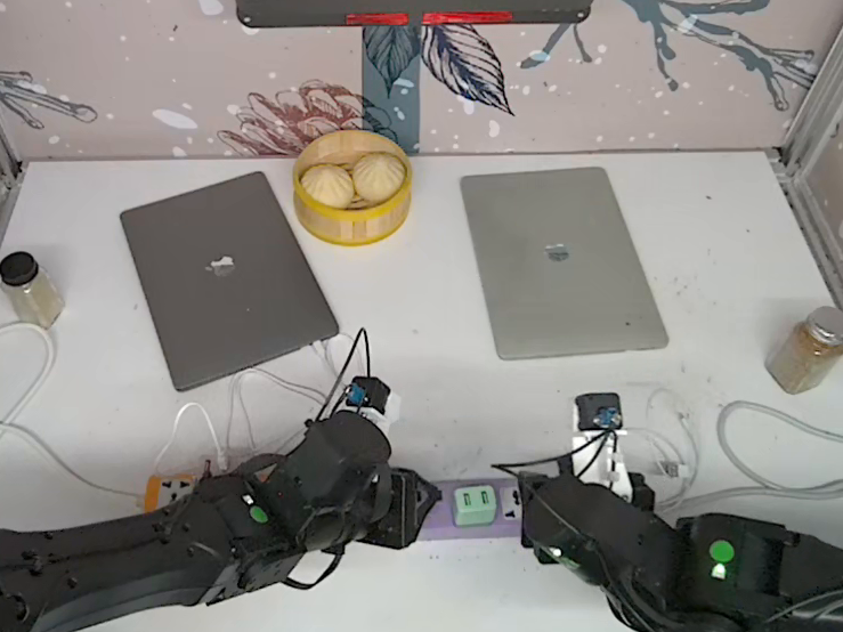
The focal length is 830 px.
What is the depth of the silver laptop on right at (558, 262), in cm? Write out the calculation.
Actual size ≈ 21.6 cm
Edges: (481, 277), (634, 246)
Size in pixels = √((634 − 481)² + (277 − 246)²) = 156 px
Depth = focal length × actual size ÷ size in pixels = 830 × 21.6 ÷ 156 = 114.9 cm
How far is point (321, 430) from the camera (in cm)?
64.5
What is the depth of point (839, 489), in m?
0.897
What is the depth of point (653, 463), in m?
0.923
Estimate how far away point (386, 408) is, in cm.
77.7
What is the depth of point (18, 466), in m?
0.929
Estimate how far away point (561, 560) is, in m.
0.593
